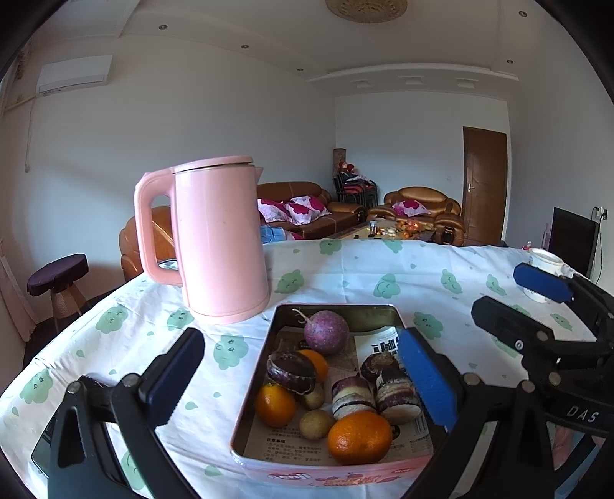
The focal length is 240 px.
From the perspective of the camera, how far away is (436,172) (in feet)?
11.390

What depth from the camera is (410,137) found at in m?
3.538

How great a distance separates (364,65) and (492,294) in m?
4.024

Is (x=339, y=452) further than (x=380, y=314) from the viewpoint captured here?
No

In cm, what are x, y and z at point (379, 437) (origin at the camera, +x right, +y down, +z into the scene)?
(5.5, 12.1, 12.2)

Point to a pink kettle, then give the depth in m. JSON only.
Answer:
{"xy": [221, 238], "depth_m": 0.294}

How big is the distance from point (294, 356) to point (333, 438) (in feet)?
0.250

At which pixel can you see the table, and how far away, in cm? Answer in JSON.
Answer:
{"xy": [345, 269], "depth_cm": 43.3}

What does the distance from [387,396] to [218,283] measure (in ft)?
0.817

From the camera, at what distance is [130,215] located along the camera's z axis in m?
1.805

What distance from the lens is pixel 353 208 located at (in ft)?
11.651

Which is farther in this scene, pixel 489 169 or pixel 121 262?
pixel 489 169

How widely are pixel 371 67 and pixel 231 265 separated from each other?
4092 millimetres

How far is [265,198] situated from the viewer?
280.1 cm

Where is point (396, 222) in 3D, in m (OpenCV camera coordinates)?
(1.008, -0.419, 2.306)

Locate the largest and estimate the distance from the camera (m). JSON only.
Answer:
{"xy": [359, 438], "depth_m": 0.123}

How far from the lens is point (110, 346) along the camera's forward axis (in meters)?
0.230

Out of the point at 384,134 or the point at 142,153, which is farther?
the point at 384,134

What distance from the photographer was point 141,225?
0.259 meters

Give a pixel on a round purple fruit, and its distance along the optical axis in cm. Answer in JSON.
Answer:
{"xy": [326, 332], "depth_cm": 23.7}

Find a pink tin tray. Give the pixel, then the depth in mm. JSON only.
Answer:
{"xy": [253, 384], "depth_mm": 169}

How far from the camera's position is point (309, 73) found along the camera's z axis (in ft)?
9.985
